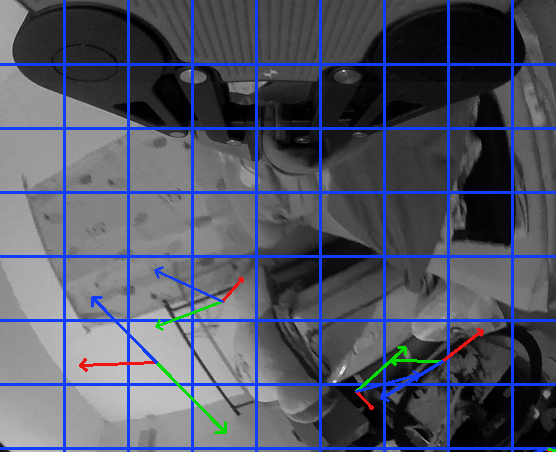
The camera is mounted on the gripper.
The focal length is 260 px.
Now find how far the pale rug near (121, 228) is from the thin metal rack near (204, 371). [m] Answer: Approximately 1.1 meters.
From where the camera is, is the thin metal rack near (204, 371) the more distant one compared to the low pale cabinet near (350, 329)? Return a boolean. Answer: True
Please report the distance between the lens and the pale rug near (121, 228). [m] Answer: 1.4 meters.
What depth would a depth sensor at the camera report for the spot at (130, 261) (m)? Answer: That's 1.4 meters.
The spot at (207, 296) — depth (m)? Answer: It's roughly 1.5 meters from the lens.
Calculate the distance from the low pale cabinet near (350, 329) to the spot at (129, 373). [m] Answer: Close to 1.6 meters.
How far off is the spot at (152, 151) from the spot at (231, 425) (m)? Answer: The distance is about 1.8 meters.
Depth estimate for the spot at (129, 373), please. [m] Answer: About 1.4 meters.
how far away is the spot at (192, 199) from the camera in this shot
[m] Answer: Looks like 1.5 meters.
